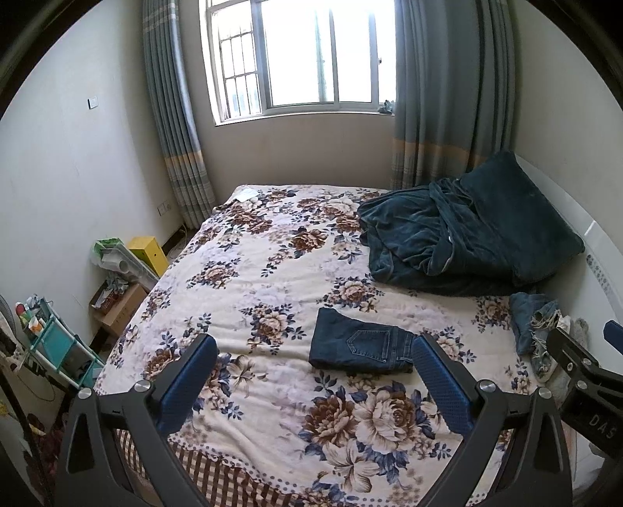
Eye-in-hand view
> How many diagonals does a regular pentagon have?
A regular pentagon has five diagonals.
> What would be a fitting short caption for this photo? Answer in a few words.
Untidy bedroom in daylight
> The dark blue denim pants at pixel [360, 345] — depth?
~67.2 cm.
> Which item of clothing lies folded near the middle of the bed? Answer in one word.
Jeans
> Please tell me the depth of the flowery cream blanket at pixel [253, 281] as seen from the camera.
~93.4 cm.
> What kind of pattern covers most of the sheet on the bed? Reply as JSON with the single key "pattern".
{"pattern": "floral"}
